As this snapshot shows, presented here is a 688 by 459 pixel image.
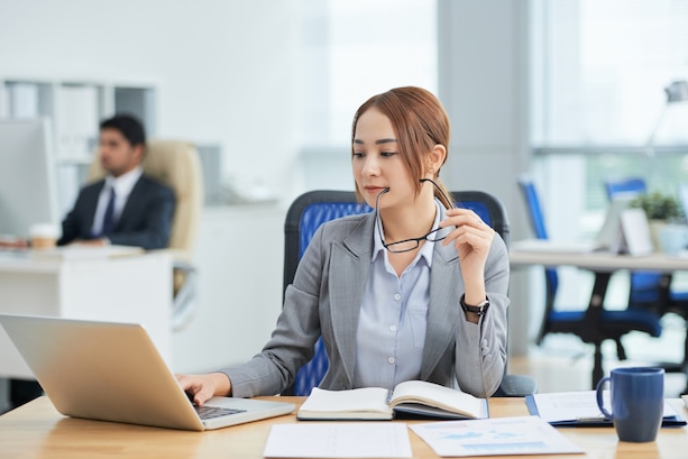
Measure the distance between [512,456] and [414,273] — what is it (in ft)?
3.13

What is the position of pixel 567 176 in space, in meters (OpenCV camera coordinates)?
(1.24, -0.29, 9.64)

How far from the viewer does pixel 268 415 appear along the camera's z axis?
2798 millimetres

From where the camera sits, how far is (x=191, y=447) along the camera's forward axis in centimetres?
253

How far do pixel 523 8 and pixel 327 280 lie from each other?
6.31 metres

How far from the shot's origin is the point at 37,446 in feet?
8.51

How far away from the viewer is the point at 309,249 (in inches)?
136

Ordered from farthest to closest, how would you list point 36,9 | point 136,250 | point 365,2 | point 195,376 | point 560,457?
point 365,2, point 36,9, point 136,250, point 195,376, point 560,457

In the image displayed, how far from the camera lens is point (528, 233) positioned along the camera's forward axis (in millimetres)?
9541

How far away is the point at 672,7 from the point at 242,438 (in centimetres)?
673

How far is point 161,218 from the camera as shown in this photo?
7557 mm

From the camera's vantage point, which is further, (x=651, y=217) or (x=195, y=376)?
(x=651, y=217)

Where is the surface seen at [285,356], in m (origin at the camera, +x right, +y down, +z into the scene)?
(-0.11, 0.24, 3.31)

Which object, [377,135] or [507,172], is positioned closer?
[377,135]

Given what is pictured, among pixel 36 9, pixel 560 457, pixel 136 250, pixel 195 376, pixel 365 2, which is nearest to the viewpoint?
pixel 560 457

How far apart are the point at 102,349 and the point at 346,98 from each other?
27.5 ft

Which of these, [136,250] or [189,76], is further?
[189,76]

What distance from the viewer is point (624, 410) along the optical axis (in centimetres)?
250

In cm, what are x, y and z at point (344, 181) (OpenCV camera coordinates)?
(0, -31, 1101)

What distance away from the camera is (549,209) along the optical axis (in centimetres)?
974

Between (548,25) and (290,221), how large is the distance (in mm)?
5945

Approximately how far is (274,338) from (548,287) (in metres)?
3.99

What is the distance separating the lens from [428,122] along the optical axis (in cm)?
330
